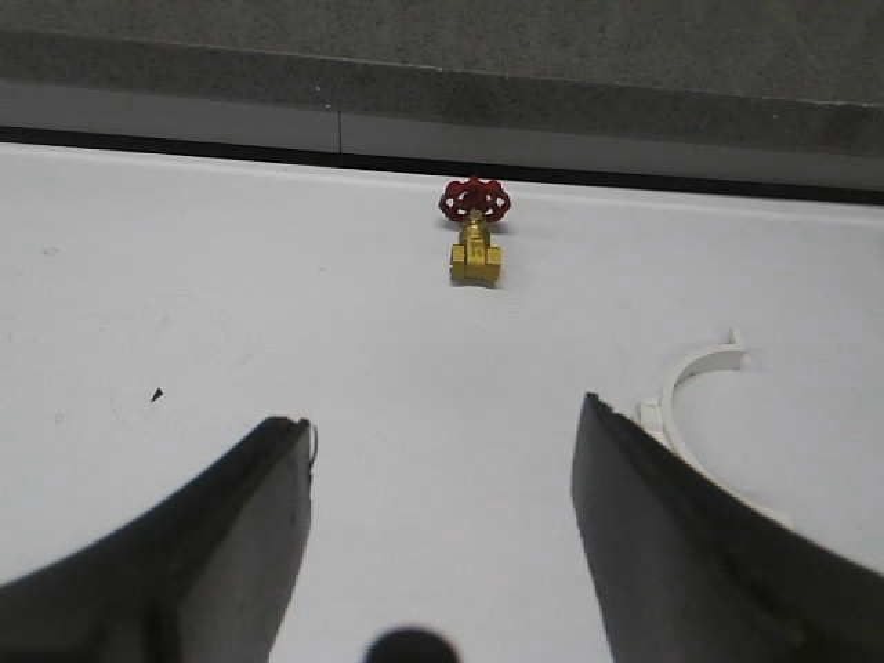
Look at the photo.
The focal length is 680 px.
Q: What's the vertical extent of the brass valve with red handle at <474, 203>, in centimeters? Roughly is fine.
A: 4
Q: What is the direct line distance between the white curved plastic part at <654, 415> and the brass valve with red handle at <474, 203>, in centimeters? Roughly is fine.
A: 19
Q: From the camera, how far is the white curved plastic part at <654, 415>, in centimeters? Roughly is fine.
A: 40
